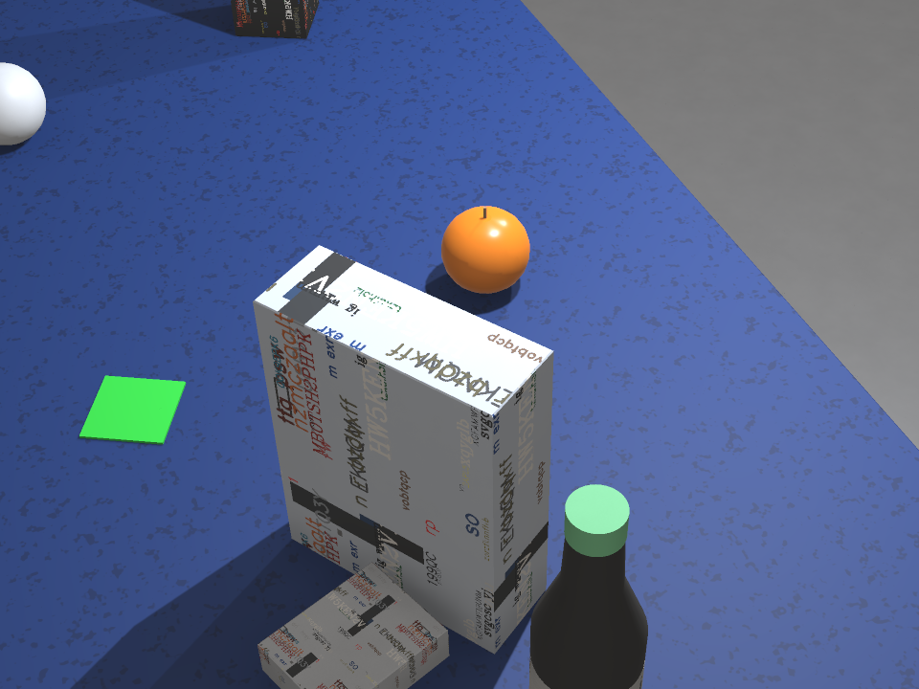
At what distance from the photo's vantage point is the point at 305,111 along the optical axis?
1313 millimetres

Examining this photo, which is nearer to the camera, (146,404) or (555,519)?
(555,519)

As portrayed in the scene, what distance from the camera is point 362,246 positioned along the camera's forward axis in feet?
3.842

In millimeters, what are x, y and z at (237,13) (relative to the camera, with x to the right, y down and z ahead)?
(-216, -322, 1392)

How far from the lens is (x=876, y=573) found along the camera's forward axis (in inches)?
36.23

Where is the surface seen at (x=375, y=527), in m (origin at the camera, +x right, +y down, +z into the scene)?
(-0.051, 0.112, 0.875)

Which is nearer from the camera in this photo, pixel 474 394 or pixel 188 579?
pixel 474 394

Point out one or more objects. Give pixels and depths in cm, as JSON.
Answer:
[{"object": "bottle", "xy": [590, 603], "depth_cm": 69.1}, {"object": "tile", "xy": [133, 410], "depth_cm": 103.9}]

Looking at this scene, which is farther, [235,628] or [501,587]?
[235,628]

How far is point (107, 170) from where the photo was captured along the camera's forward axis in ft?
4.114

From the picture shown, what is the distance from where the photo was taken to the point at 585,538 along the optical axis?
2.165ft

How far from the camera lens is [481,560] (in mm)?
825

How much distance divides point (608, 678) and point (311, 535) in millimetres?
281

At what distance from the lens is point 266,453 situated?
3.307 ft

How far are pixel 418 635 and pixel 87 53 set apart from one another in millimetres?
783

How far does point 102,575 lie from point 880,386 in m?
1.446

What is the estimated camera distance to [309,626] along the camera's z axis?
0.866 meters

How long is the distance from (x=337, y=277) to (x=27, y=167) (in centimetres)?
55.4
